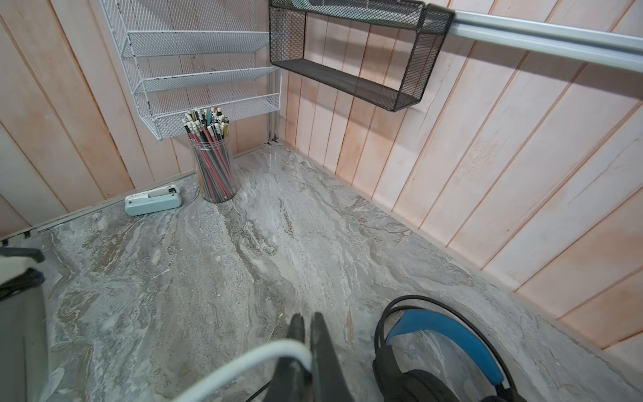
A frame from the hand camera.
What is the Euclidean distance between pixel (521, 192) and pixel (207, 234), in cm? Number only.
60.9
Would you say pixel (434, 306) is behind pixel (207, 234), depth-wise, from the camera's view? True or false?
false
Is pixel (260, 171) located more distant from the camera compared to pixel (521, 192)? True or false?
true
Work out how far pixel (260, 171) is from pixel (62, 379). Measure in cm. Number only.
49.8
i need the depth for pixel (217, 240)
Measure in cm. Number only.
46.3
